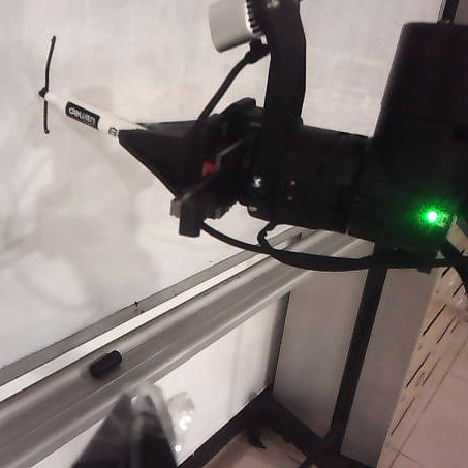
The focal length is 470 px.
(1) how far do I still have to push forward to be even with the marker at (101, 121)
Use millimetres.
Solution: 258
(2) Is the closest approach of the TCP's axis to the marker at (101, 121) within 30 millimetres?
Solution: no
